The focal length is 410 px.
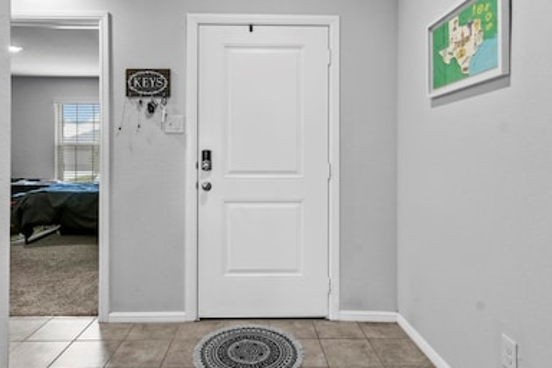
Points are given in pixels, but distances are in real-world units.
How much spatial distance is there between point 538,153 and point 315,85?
4.85 feet

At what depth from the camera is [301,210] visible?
2.70 meters

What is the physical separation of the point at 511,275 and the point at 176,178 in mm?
1858

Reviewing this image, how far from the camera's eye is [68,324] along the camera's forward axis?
2.61m

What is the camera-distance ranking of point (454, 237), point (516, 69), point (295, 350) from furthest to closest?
point (295, 350) → point (454, 237) → point (516, 69)

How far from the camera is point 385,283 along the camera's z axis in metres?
2.74

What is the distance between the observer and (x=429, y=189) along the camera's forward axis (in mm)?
2220

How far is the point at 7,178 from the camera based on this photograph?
48.1 inches

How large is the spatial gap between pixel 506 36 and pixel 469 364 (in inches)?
53.7

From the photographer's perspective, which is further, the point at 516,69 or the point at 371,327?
the point at 371,327

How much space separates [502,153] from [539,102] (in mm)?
251

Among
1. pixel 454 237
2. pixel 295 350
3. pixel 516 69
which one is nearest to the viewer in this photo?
pixel 516 69

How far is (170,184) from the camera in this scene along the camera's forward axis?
2604 mm

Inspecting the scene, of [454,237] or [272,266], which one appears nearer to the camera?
[454,237]

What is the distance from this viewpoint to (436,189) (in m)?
2.14

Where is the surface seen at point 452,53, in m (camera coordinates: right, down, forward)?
(0.81, -0.61, 1.90)

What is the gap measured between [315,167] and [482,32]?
1.27 metres

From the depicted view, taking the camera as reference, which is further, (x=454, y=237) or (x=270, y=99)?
(x=270, y=99)

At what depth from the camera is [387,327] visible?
105 inches

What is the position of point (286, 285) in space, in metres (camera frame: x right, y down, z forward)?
(0.06, 0.65, 2.72)

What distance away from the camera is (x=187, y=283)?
264cm

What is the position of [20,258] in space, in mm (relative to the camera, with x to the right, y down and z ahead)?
(-2546, 730, 4044)

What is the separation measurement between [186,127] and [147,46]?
568mm
